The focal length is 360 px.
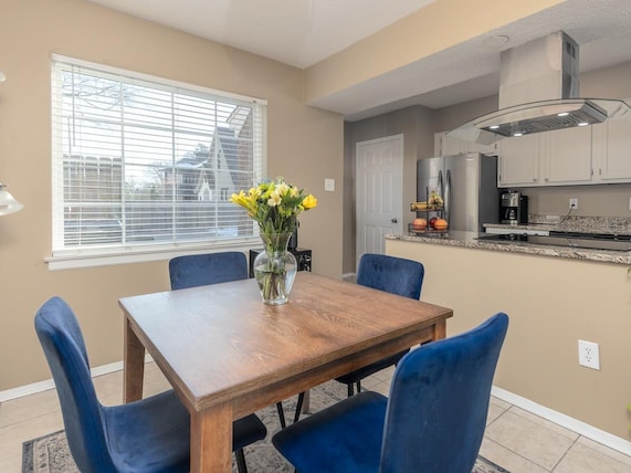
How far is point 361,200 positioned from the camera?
18.6 feet

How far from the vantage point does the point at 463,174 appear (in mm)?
4284

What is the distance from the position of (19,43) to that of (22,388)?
216 cm

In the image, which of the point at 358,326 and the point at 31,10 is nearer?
the point at 358,326

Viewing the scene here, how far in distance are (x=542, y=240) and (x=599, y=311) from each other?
60 centimetres

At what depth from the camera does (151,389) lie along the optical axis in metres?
2.38

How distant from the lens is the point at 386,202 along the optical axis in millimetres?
5243

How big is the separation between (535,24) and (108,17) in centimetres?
278

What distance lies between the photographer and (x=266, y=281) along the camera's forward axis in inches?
60.7

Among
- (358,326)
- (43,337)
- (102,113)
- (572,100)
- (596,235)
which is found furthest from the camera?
(596,235)

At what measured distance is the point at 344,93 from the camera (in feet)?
10.7

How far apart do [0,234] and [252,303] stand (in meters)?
1.80

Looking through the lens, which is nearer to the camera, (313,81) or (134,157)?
(134,157)

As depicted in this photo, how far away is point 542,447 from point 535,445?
0.03 metres

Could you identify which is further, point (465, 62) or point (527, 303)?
point (465, 62)

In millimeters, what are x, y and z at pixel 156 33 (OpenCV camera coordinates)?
(-1210, -1544, 2738)

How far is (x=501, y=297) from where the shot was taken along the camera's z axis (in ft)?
7.28

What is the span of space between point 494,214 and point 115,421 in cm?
436

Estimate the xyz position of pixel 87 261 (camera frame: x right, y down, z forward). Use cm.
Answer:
(-158, 17, 251)

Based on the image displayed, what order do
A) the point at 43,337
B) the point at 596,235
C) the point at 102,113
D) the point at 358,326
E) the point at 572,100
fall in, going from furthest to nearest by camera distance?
1. the point at 596,235
2. the point at 102,113
3. the point at 572,100
4. the point at 358,326
5. the point at 43,337

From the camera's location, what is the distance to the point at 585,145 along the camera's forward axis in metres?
3.62

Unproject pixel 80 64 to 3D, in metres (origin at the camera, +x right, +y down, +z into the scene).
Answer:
(-1.59, -1.16, 2.43)

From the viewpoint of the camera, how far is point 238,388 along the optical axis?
2.87 ft
